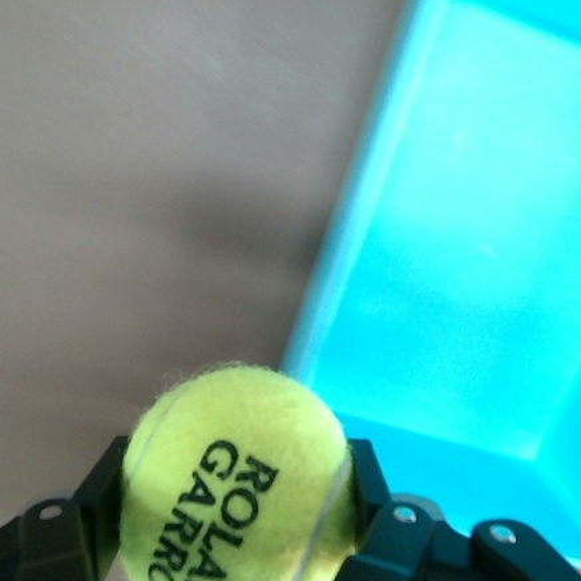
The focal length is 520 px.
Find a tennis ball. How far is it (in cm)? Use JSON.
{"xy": [239, 473], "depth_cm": 12.6}
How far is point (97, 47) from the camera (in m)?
0.320
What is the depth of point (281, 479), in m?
0.127
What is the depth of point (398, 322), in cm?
38.0
